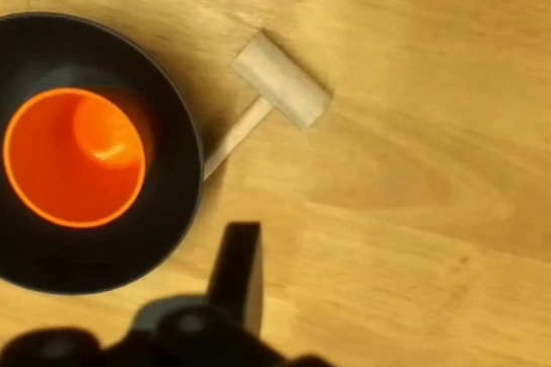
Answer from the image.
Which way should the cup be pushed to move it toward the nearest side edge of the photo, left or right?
left
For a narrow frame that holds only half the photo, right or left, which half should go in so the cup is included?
left
